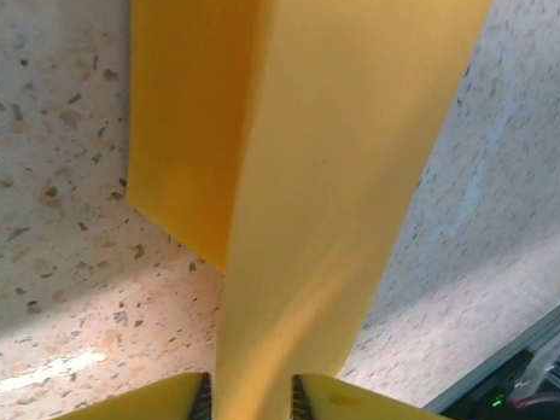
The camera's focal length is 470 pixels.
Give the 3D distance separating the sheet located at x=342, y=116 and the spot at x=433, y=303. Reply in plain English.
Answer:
My estimate is 168 millimetres.
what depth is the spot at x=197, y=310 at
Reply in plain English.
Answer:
I'd say 125 millimetres.
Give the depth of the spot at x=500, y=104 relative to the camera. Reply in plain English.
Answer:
185 millimetres from the camera.
